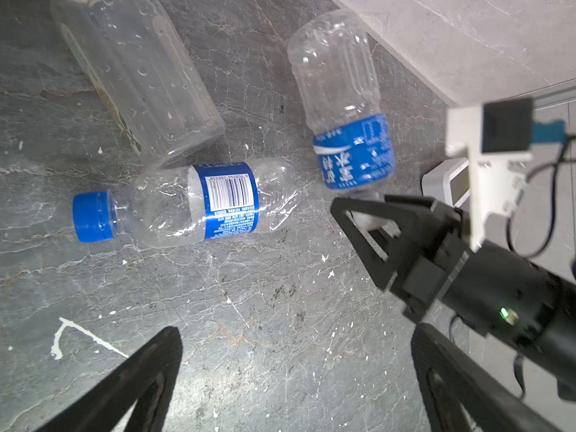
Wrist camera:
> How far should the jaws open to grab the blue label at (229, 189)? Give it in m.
0.040 metres.
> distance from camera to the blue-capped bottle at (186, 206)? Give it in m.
0.167 metres.
